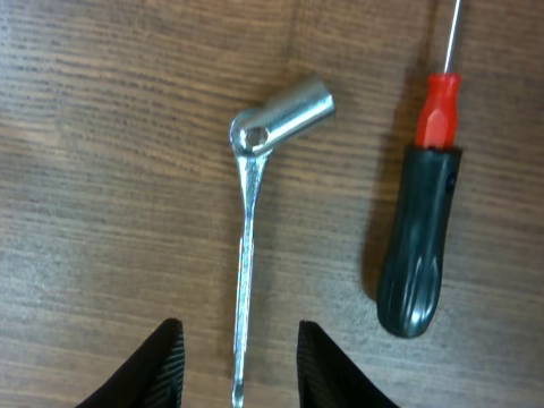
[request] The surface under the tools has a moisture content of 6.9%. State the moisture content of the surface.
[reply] 6.9%
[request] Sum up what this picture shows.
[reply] Two hand tools, a metal socket wrench and a screwdriver, lie on a wood-grain surface in front of a black gripper.
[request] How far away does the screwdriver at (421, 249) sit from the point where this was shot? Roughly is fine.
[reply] 5 inches.
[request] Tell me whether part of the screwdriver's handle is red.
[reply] Yes, part is red.
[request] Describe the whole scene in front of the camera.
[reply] A shiny metal wrench with an angled socket end lies on a brown wood-grain surface. To its right is a screwdriver with a red and dark handle, its shaft running out of the top of the view. Two black gripper fingers reach in from the bottom edge.
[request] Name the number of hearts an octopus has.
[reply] An octopus has three hearts.
